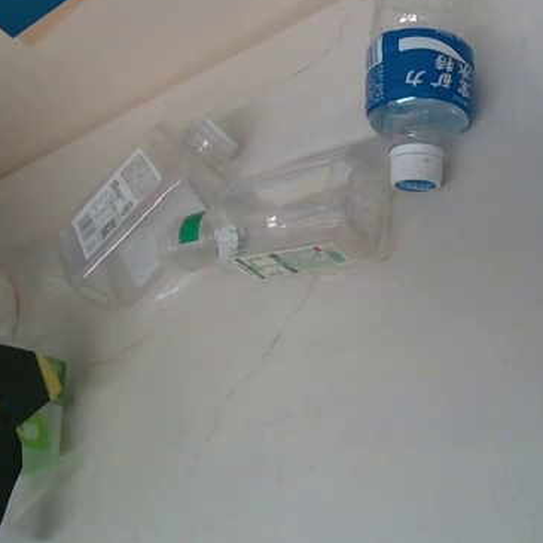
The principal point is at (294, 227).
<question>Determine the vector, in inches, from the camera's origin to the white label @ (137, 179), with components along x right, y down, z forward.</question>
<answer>(-4.8, -1.5, 18.0)</answer>
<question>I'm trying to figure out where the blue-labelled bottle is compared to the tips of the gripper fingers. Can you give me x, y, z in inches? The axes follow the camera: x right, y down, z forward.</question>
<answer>(2.8, -5.0, 9.4)</answer>
